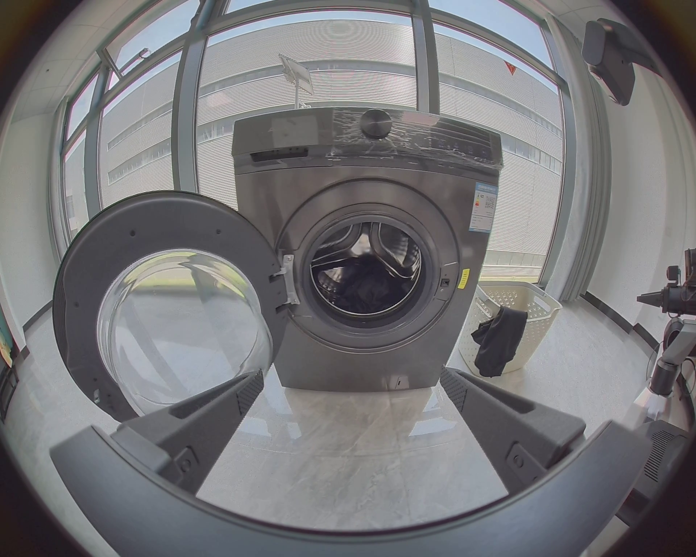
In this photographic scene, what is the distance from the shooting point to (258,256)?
0.334m

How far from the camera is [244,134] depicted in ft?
0.954

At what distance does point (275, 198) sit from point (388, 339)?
46.5 centimetres

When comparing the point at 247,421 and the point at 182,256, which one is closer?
the point at 182,256

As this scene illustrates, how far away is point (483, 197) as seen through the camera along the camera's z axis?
1.128 feet

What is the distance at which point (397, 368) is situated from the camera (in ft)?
1.875

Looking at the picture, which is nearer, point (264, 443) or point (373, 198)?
point (373, 198)

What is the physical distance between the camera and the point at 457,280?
433mm

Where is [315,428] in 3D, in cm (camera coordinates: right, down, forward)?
(-10.6, 49.6, 51.7)

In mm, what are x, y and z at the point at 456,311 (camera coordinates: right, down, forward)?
(301, 91, 473)

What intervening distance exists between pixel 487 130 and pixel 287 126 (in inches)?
16.50

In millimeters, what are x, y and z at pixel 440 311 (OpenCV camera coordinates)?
(253, 91, 477)

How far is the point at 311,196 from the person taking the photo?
35.9 centimetres

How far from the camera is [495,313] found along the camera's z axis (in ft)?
1.811

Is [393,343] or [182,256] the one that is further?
[393,343]

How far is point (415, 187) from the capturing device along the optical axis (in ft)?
1.128

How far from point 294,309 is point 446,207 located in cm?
44.3

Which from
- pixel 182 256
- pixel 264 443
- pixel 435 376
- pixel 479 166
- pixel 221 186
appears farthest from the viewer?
pixel 221 186

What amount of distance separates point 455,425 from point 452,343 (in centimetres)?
31.3

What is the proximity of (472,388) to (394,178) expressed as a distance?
36.7 centimetres

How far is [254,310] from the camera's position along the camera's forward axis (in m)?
0.283

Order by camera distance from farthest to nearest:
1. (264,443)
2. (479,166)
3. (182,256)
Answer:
1. (264,443)
2. (479,166)
3. (182,256)

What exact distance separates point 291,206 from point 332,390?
62.1 cm
